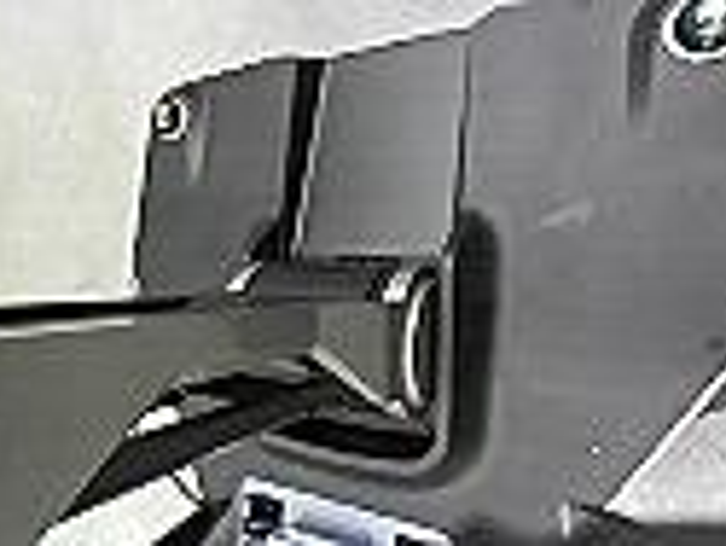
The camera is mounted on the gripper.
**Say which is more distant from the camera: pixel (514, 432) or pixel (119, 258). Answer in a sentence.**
For pixel (514, 432) versus pixel (119, 258), the deeper object is pixel (119, 258).

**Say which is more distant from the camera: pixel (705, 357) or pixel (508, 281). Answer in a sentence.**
For pixel (705, 357) versus pixel (508, 281), the deeper object is pixel (508, 281).

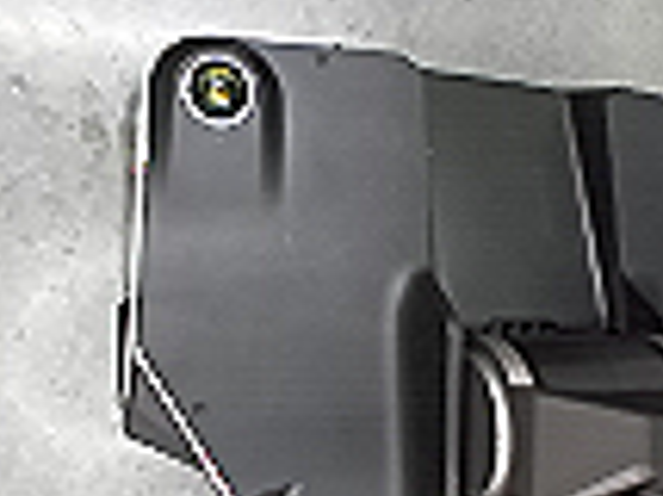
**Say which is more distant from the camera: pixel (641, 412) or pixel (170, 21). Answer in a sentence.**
For pixel (641, 412) versus pixel (170, 21), the deeper object is pixel (170, 21).

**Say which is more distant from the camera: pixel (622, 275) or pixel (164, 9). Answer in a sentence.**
For pixel (622, 275) versus pixel (164, 9), the deeper object is pixel (164, 9).

